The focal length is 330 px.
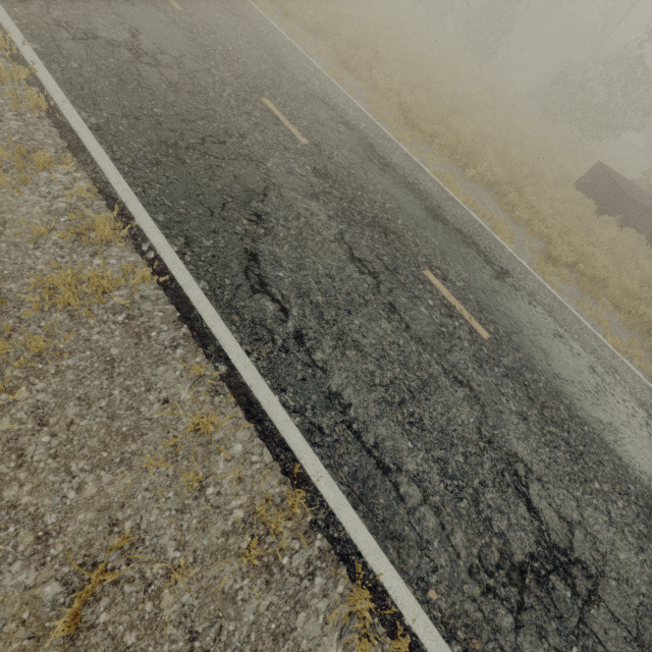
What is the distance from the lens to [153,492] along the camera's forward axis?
270cm

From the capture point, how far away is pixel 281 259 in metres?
4.47

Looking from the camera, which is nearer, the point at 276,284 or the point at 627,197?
the point at 276,284

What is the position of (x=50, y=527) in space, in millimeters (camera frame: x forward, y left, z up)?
(2354, 1989, -1453)

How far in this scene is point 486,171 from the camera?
10016mm

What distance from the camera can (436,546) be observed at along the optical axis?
318 cm

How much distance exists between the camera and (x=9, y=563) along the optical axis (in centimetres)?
219

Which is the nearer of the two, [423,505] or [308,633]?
[308,633]

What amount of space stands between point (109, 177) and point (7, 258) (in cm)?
157

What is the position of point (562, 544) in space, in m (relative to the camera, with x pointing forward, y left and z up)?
(3.70, -2.69, -2.48)

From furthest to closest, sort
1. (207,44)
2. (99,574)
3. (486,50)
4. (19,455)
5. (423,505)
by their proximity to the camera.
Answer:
(486,50) → (207,44) → (423,505) → (19,455) → (99,574)

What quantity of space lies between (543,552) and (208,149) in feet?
22.8

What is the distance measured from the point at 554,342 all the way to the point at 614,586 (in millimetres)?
3708

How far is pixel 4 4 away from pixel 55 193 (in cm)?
433

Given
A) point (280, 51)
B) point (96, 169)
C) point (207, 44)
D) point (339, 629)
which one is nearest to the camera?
point (339, 629)

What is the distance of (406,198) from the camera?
6949 mm

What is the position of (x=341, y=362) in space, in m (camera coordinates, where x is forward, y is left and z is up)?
(3.93, -0.19, -0.44)

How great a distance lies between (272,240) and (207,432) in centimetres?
270

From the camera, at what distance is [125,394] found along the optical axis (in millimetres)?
3016

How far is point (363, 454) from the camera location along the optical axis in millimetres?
3410

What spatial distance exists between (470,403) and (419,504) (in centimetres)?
159

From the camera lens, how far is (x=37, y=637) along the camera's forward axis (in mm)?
2064

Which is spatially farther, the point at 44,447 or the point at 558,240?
the point at 558,240
